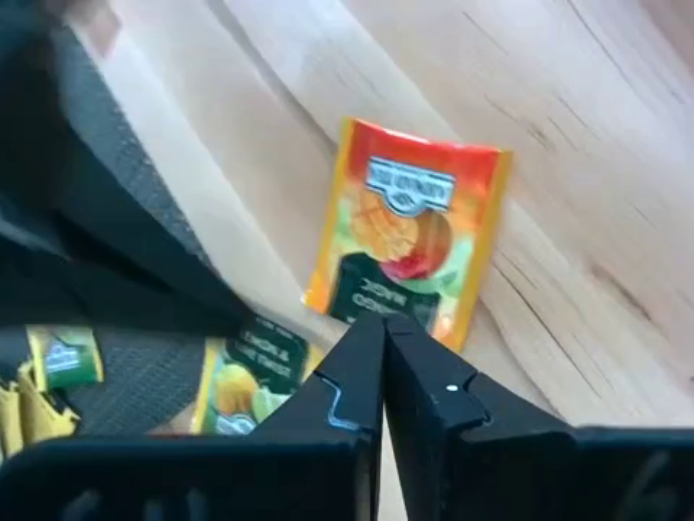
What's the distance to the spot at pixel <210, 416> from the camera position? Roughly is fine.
Looks like 227 mm.
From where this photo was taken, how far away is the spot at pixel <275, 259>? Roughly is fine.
That's 205 mm.
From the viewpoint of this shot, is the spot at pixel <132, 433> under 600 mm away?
Yes
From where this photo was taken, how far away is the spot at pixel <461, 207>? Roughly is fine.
Somewhere near 164 mm.
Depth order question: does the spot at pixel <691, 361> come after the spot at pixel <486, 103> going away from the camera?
No
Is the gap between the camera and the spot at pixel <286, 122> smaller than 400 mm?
Yes
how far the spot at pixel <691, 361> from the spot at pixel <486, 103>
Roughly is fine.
100 mm
